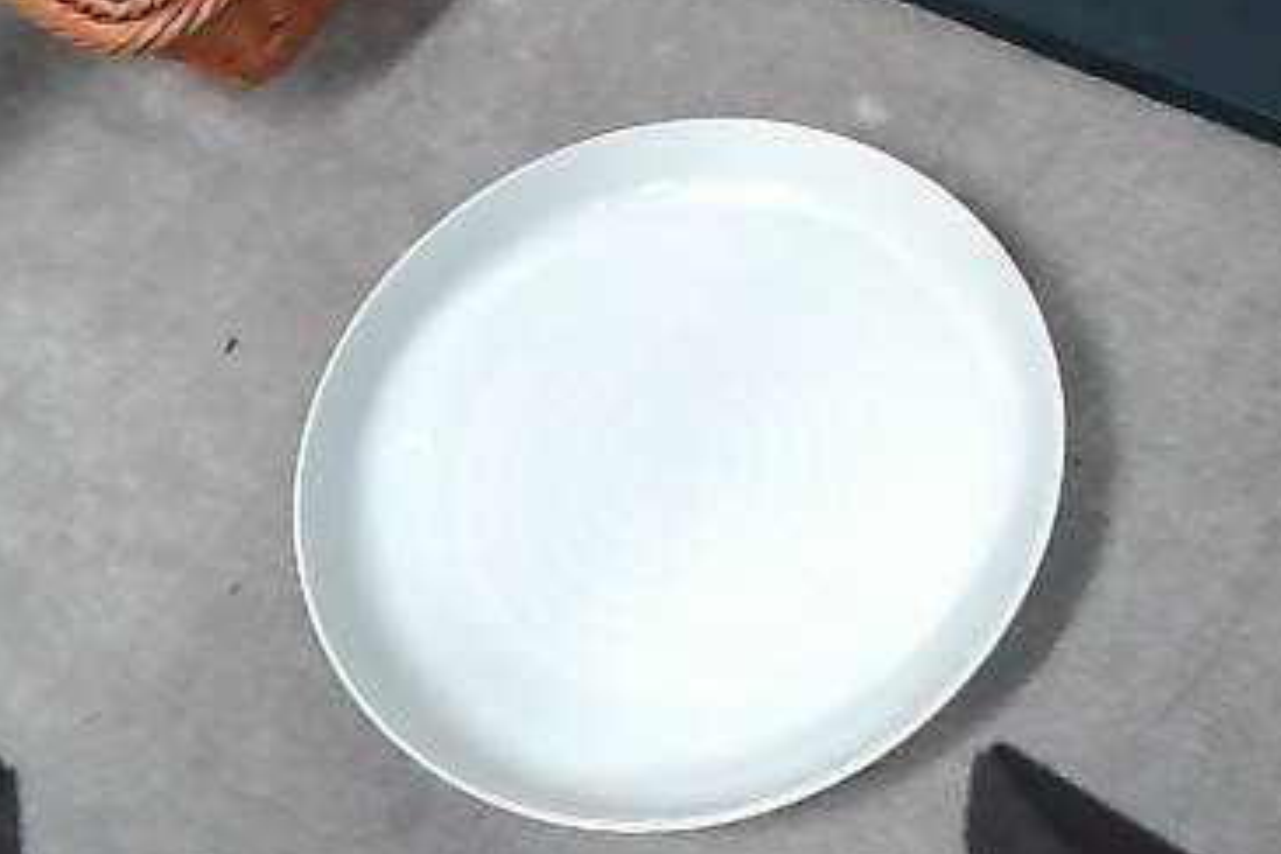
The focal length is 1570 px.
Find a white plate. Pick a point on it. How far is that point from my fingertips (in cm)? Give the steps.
Where the fingertips would meet: at (506, 802), depth ≈ 12.3 cm
White plate: at (680, 477), depth ≈ 38.1 cm
Forward = object depth − fingertip depth = 38.1 − 12.3 = 25.8 cm
Right of the fingertips ≈ 4.4 cm
Down from the fingertips ≈ -1.6 cm
Distance = √(forward² + right² + down²) = √(25.8² + 4.4² + (-1.6)²) = 26.2 cm
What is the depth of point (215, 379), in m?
0.45
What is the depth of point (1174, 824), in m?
0.32
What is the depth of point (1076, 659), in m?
0.34
